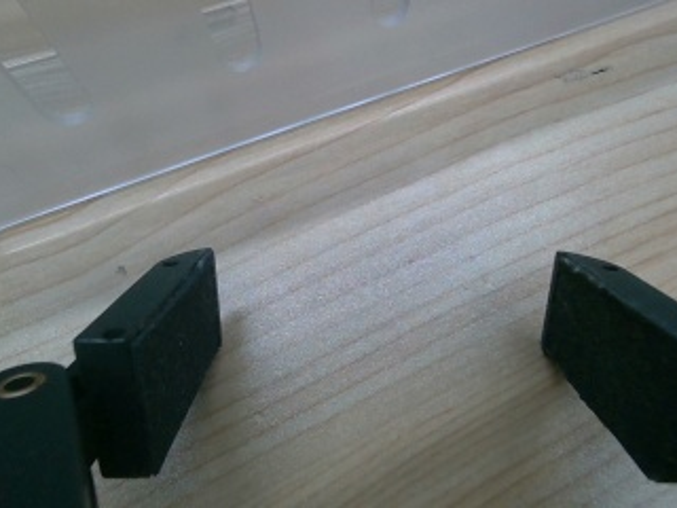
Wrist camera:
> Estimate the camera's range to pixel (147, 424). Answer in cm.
6.3 centimetres
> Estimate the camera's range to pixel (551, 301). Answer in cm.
8.6 centimetres
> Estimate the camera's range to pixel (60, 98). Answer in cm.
9.5 centimetres
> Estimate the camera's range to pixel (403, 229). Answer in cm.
11.8 centimetres
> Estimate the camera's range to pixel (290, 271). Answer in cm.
11.2 centimetres
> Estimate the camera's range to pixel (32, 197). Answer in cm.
11.3 centimetres
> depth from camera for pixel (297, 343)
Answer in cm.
10.3 centimetres
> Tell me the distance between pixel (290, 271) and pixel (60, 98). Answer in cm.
6.2 centimetres
